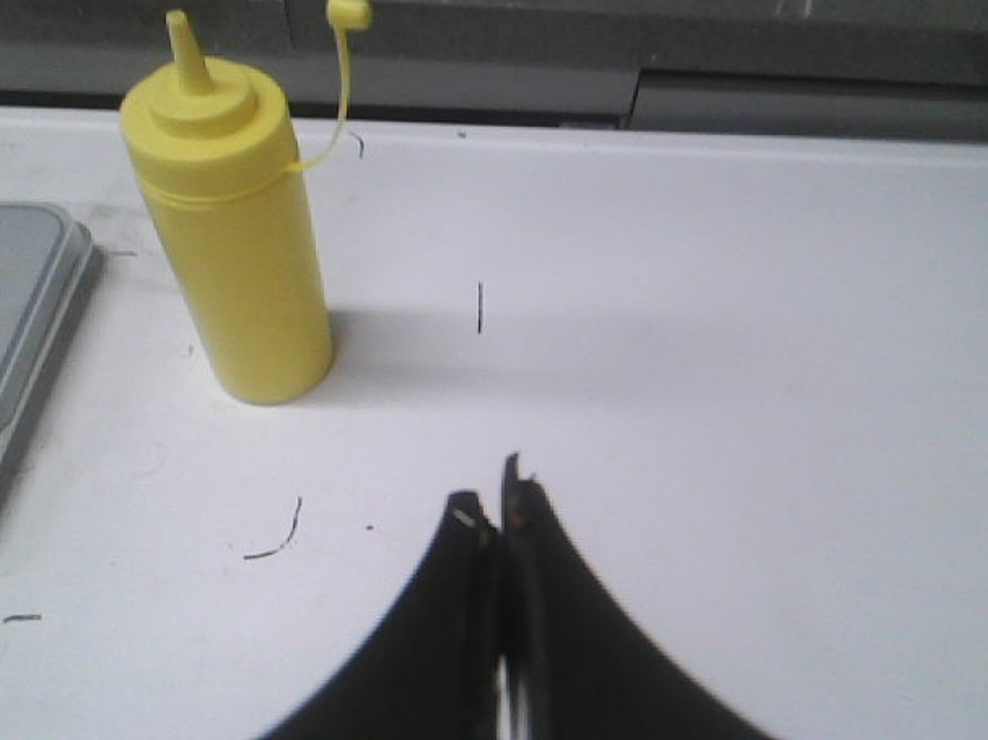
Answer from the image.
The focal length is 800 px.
What's the approach distance from the fingertips to the yellow bottle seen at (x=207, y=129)? ~19 centimetres
how far should the hand go to the side and up or down to be in front of the yellow bottle 10 centimetres left, 4 centimetres up
